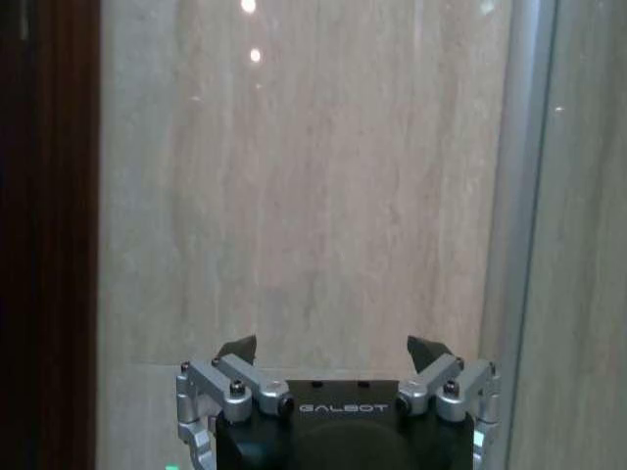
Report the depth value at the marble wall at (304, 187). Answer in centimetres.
39.8cm
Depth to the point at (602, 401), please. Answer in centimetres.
49.3cm
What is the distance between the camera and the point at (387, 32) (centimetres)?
40.2cm
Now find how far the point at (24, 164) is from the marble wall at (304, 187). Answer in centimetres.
30.2cm
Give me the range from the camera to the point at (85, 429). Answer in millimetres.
360mm
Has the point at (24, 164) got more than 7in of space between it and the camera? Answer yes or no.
yes
